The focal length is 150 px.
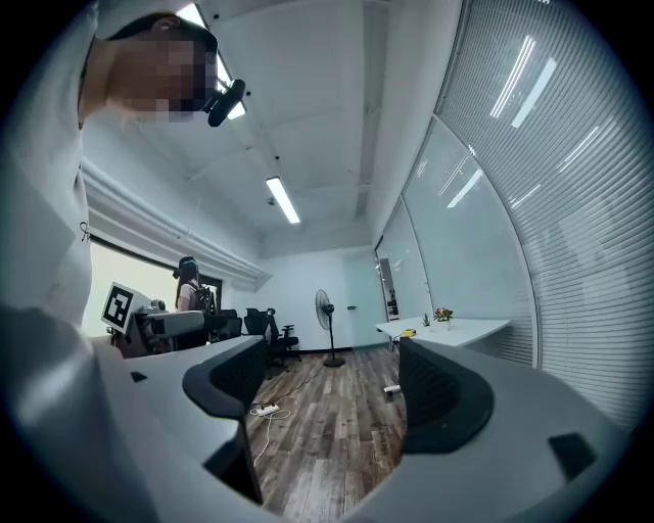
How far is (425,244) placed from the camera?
150.6cm

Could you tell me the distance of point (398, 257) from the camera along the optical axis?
2336 mm

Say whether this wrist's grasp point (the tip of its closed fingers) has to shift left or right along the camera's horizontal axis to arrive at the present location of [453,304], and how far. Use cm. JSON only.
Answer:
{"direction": "right", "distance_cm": 111.0}

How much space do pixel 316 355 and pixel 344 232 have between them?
308.7 cm

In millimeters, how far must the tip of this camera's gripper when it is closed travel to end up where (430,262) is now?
1720

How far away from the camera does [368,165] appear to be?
2662mm

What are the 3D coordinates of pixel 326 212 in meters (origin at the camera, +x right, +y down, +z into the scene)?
(-0.049, -1.286, 3.855)

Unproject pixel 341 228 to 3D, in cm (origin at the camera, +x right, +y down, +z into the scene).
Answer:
(35.8, -92.9, 405.8)

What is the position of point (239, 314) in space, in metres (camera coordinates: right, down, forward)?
(-1.969, 1.134, 3.072)

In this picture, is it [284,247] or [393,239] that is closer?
[393,239]

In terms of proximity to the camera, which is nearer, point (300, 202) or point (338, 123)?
point (338, 123)

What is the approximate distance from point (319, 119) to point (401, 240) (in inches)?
82.50

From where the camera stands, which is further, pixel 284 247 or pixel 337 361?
pixel 284 247

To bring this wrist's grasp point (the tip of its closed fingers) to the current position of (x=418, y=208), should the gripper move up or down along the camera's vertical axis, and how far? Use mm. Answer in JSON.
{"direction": "up", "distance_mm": 657}

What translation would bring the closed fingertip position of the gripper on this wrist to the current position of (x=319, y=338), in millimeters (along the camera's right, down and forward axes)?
(-200, 1676, 3220)

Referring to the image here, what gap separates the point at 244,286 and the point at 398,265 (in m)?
3.372

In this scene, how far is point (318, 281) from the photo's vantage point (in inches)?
145.20

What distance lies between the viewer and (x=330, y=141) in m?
2.054

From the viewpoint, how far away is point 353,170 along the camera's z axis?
8.409ft

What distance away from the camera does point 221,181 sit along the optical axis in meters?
2.272

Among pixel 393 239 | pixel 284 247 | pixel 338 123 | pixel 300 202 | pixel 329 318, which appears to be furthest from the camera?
pixel 284 247

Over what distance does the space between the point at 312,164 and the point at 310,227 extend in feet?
6.128

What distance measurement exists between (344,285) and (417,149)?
2.952m

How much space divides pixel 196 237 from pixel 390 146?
2839 millimetres

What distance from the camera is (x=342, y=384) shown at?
5.772 feet

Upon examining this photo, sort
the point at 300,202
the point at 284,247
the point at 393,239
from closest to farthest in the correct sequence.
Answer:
1. the point at 393,239
2. the point at 300,202
3. the point at 284,247

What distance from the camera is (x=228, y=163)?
1995 millimetres
